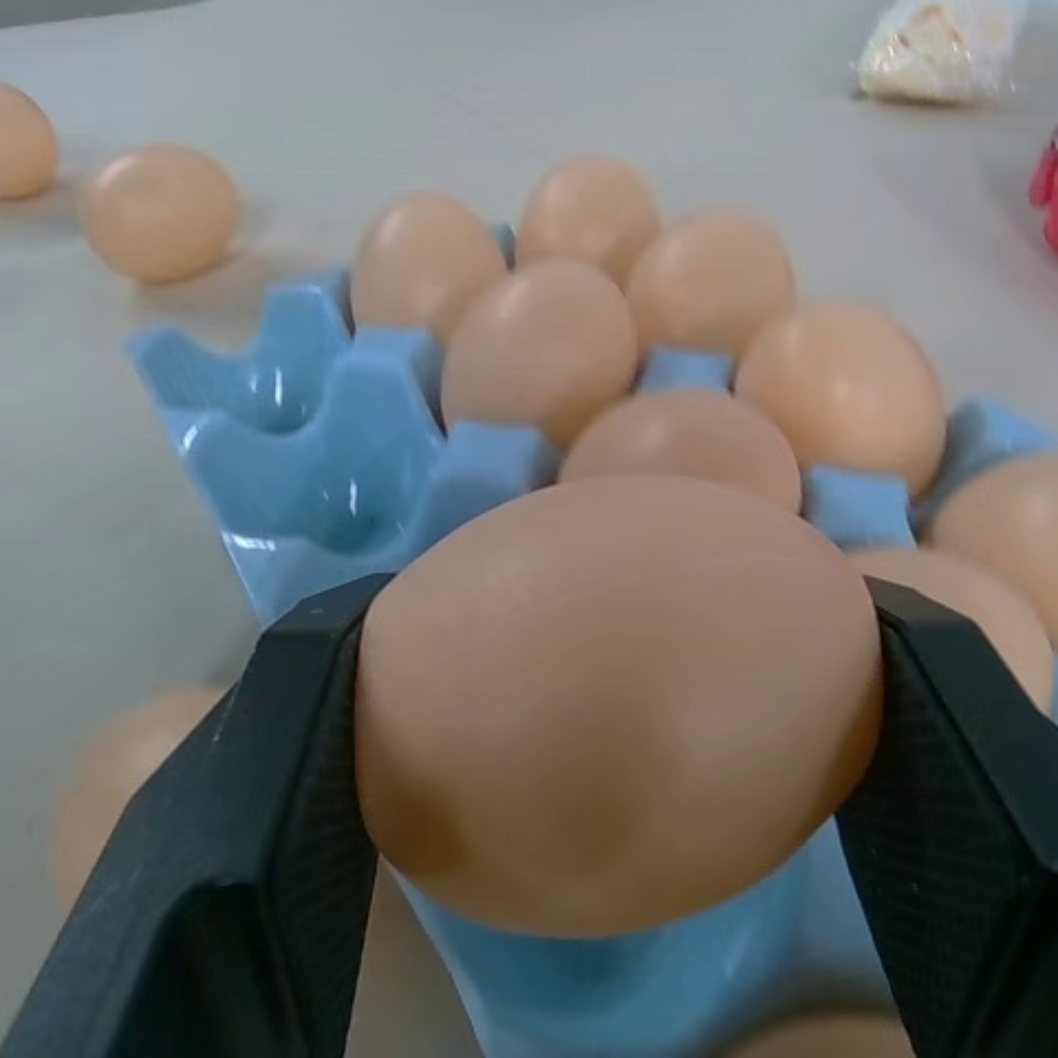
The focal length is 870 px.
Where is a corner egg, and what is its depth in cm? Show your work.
Location: (618, 651)
Edge pixels: (358, 707), (878, 707)
Size in the image = 878 − 358 = 520 px
True size ≈ 4.6 cm
Distance = focal length × true size ÷ size in the image = 870 × 4.6 ÷ 520 = 7.7 cm
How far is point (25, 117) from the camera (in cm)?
32.2
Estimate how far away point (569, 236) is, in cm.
22.9
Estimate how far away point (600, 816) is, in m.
0.070
